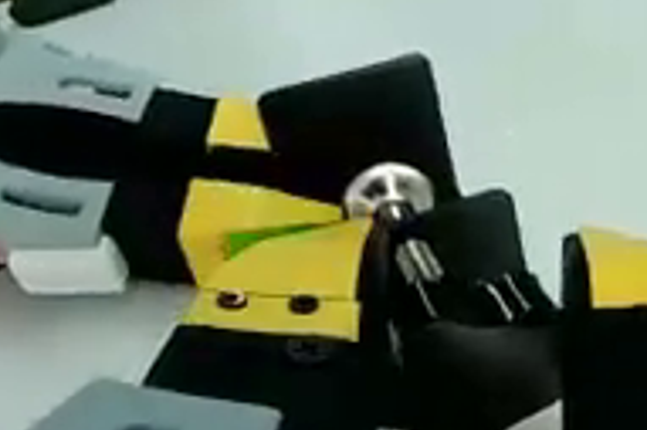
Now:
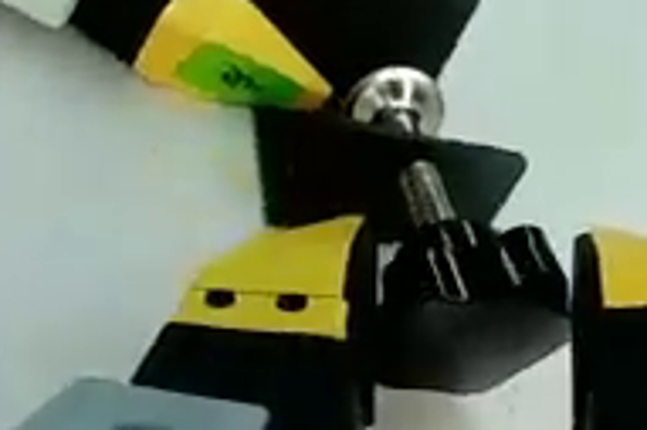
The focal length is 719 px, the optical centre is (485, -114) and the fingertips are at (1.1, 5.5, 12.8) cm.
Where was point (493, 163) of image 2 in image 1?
[480, 209]
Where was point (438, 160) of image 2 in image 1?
[426, 232]
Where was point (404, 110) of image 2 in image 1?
[391, 202]
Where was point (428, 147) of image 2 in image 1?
[417, 224]
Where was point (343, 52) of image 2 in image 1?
[336, 178]
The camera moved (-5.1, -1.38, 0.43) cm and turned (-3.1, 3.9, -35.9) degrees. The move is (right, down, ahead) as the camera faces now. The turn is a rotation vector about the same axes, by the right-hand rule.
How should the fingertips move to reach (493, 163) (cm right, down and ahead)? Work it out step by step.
In image 1: (480, 209)
Lens distortion: large, but it mostly cancels out here
With the camera's turn undone = (480, 209) rotated by (3.1, -3.9, 35.9) degrees = (259, 91)
Parallax in x = 259 - 493 = -234 px
Pixels from centre = 259 - 485 = -226 px
Depth = (focal length * move right - pixels from centre * move ahead) / parallax = (719 * (-5.1) - (-226) * 0.43) / (-234) = (-3666.9 - (-97.18)) / (-234) = -3569.72 / (-234) = 15.3 cm
Right of the camera: about 0.2 cm
Down from the camera: about 6.2 cm
From the fingertips = (right, down, depth) - fingertips = (0.2, 6.2, 15.3) - (1.1, 5.5, 12.8) = (-0.9, 0.7, 2.5) cm
Between the fingers? no
